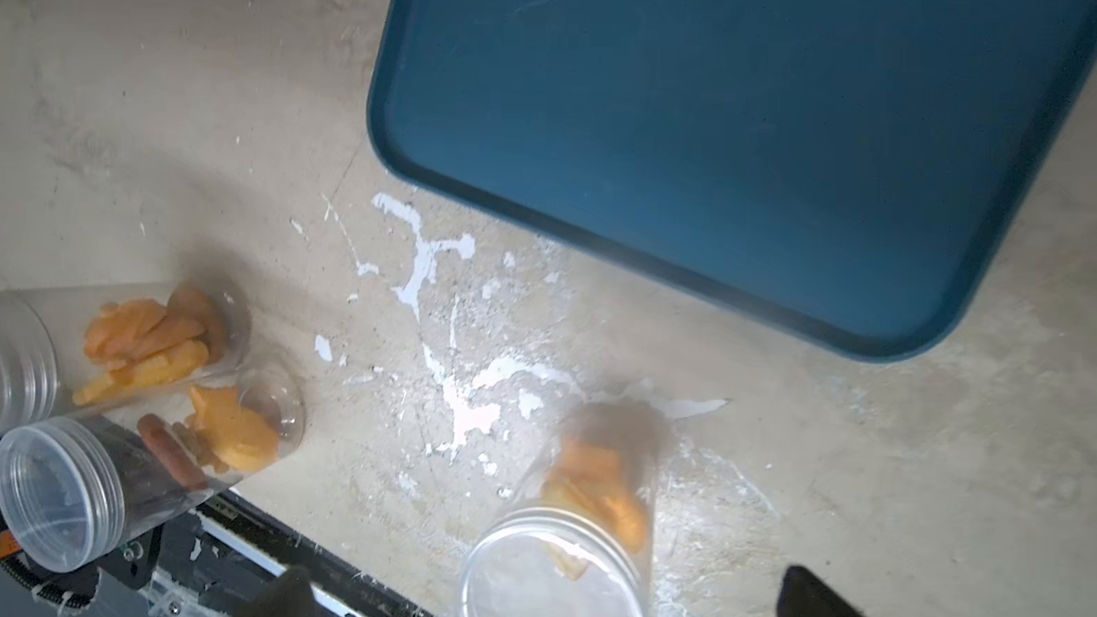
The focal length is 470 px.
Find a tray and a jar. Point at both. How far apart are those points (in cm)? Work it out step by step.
Tray: pixel (766, 102), depth ≈ 22.0 cm
Jar: pixel (102, 471), depth ≈ 21.0 cm
Offset across the image ≈ 34.2 cm
Depth offset = 22.0 − 21.0 = 1.0 cm
Total distance = √(offset across the image² + depth offset²) = √(34.2² + 1.0²) = 34.2 cm
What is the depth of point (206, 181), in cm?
31.4
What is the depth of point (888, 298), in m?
0.217
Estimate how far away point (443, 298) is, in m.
0.279
